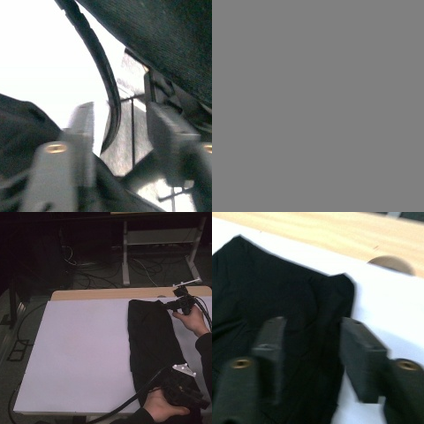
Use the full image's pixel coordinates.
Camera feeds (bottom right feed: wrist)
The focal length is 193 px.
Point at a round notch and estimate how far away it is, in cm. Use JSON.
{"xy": [391, 263], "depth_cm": 20.5}
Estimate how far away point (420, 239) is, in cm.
21.2
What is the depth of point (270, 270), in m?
0.18
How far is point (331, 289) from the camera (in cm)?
15.3
